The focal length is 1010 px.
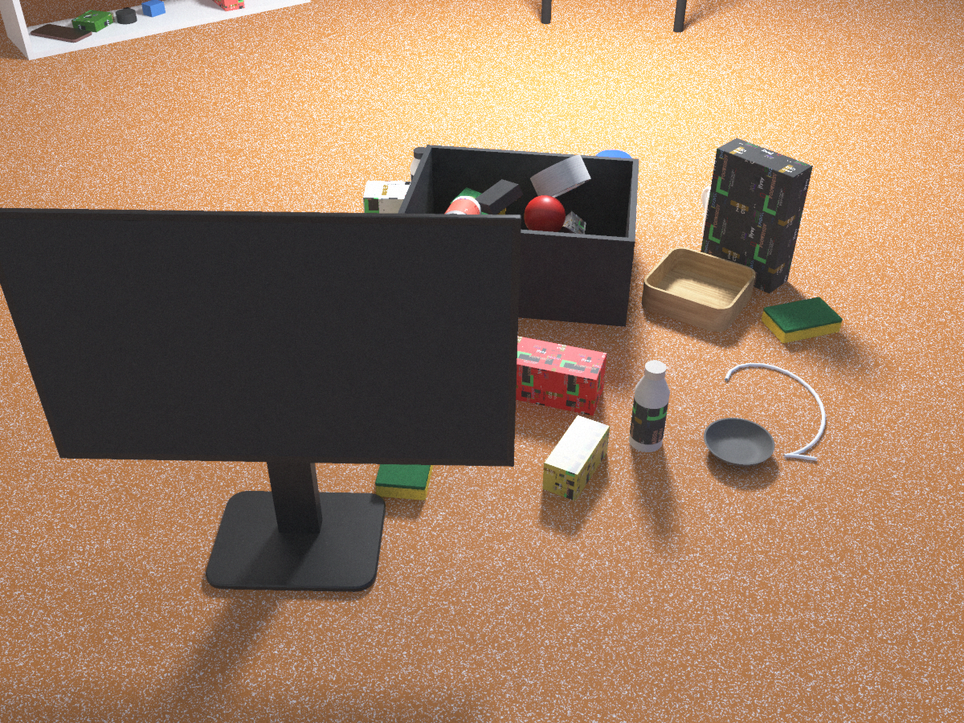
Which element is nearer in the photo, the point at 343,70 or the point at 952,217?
the point at 952,217

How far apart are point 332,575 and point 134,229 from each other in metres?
0.505

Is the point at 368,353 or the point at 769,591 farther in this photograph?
the point at 769,591

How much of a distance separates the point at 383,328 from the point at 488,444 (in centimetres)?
20.9

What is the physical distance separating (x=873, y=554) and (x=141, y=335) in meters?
0.966

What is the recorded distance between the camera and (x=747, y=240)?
1.812m

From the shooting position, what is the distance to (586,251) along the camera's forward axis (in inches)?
65.72

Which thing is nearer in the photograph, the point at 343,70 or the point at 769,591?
the point at 769,591

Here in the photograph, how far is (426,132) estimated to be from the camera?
92.98 inches

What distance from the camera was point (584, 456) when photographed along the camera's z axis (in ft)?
4.641

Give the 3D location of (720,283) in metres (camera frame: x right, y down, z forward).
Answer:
(0.437, -0.143, 1.852)

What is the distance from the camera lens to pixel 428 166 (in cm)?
190.1

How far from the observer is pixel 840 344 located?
67.33 inches

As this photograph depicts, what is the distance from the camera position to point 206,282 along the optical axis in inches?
43.34

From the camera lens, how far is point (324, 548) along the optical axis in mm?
1334

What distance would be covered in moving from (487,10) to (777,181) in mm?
1590

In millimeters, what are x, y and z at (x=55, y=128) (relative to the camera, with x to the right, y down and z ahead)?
(-998, -546, 2374)
